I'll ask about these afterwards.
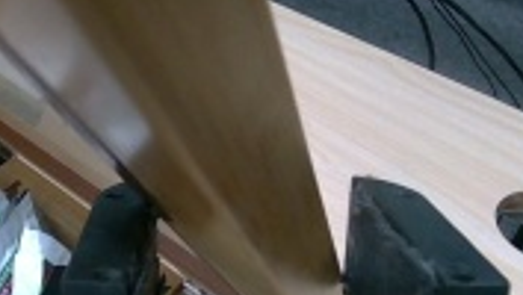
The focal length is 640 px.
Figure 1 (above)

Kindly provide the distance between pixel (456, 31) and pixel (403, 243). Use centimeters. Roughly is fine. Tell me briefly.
Straight-line distance, pixel (456, 31) to pixel (403, 243): 162 centimetres.

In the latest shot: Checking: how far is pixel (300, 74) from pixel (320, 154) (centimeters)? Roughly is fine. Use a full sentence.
The distance of pixel (300, 74) from pixel (320, 154) is about 7 centimetres.

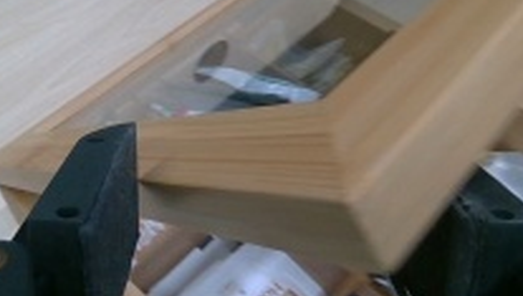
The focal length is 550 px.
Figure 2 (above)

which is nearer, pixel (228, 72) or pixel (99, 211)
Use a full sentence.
In the comparison between pixel (228, 72) and pixel (99, 211), the closer to the camera is pixel (99, 211).

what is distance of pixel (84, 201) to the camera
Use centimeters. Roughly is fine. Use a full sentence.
Pixel (84, 201) appears at a camera distance of 8 centimetres.

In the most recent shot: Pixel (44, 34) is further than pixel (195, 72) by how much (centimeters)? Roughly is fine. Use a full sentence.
The range offset of pixel (44, 34) beyond pixel (195, 72) is 13 centimetres.

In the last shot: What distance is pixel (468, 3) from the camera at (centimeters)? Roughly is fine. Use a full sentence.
Measured from the camera, pixel (468, 3) is 11 centimetres away.

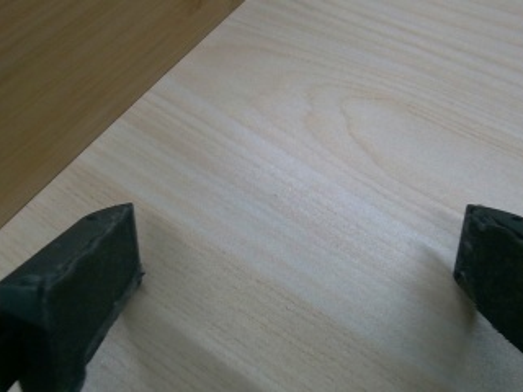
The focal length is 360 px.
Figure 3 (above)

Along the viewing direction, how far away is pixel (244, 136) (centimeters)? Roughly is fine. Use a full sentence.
From the viewpoint of this photo, pixel (244, 136) is 12 centimetres away.

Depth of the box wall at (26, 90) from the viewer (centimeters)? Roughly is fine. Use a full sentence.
The box wall at (26, 90) has a depth from the camera of 9 centimetres.

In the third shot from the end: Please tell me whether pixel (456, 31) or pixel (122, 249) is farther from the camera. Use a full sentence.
Of the pair pixel (456, 31) and pixel (122, 249), the one farther out is pixel (456, 31).

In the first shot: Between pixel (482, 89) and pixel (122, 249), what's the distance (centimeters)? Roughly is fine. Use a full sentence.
Between pixel (482, 89) and pixel (122, 249), the distance is 147 centimetres.

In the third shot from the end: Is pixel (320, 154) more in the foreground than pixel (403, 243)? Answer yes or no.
No.

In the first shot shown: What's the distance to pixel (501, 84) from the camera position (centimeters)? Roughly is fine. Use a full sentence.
Measured from the camera, pixel (501, 84) is 148 centimetres away.

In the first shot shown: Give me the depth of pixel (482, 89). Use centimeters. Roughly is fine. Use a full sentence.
The camera sees pixel (482, 89) at a depth of 146 centimetres.

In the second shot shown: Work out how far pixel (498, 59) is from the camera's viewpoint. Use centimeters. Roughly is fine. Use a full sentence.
The distance between the lens and pixel (498, 59) is 10 centimetres.

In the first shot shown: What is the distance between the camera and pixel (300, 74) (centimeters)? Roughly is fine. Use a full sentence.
The camera depth at pixel (300, 74) is 44 centimetres.

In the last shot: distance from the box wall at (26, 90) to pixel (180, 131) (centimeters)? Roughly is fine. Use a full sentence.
The direct distance between the box wall at (26, 90) and pixel (180, 131) works out to 5 centimetres.

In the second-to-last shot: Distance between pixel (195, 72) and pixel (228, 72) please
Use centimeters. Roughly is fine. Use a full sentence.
Measured point to point, pixel (195, 72) and pixel (228, 72) are 2 centimetres apart.

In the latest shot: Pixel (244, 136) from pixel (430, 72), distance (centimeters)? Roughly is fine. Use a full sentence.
The segment joining pixel (244, 136) and pixel (430, 72) has a length of 8 centimetres.

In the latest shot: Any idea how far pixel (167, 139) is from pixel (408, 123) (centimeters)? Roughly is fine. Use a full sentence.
The Euclidean distance from pixel (167, 139) to pixel (408, 123) measures 8 centimetres.

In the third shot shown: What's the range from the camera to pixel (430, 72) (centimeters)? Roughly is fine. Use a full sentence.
The z-distance from the camera to pixel (430, 72) is 13 centimetres.

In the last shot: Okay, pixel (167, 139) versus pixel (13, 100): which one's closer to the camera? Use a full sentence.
Between pixel (167, 139) and pixel (13, 100), the one that comes first in depth is pixel (13, 100).

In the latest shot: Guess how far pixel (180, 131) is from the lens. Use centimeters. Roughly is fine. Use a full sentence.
The z-distance from the camera to pixel (180, 131) is 12 centimetres.

